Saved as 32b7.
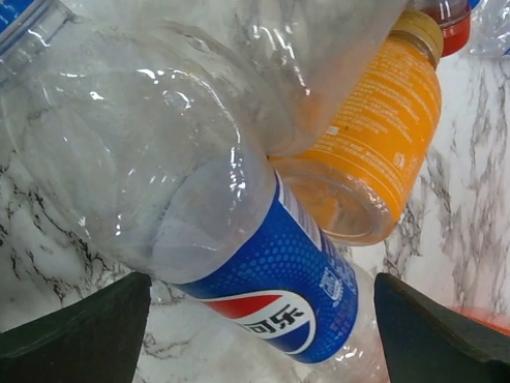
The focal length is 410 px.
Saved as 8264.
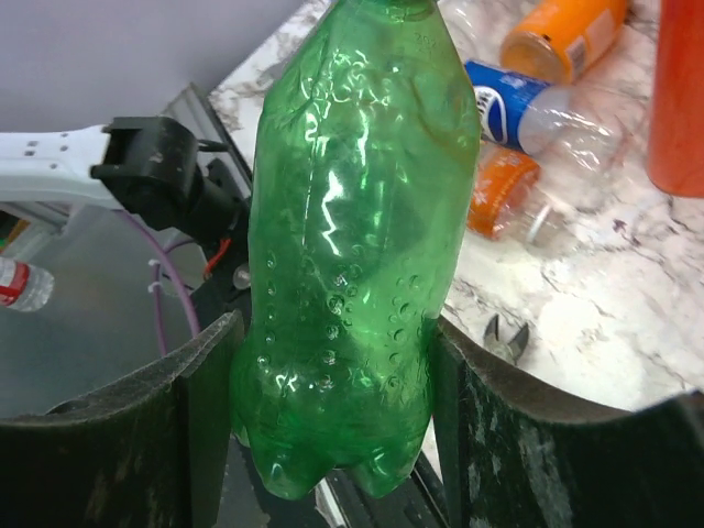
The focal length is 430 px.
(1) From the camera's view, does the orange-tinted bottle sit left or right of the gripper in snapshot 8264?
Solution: right
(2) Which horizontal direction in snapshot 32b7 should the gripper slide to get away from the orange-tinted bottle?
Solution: left
